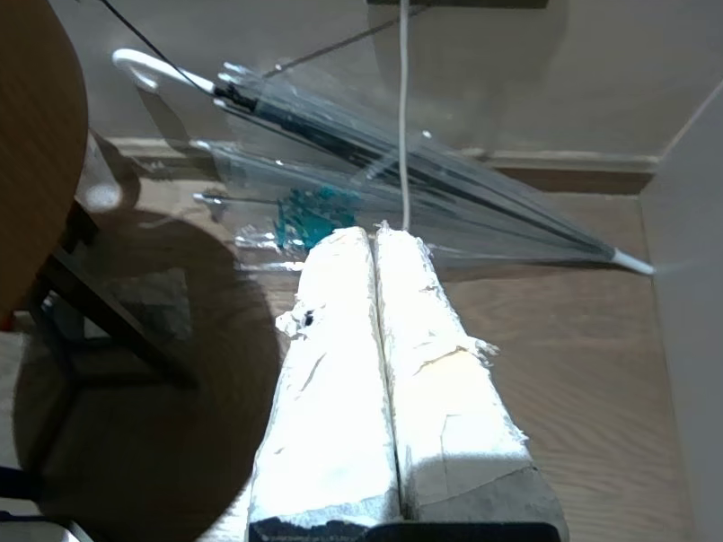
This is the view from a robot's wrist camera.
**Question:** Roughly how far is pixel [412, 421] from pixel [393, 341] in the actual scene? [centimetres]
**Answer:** Around 1.5 cm, point to point.

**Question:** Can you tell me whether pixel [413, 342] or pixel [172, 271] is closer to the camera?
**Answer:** Pixel [413, 342].

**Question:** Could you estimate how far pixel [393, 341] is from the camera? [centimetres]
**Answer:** That's 9.1 cm.

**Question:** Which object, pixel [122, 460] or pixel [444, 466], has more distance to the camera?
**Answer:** Looks like pixel [122, 460].

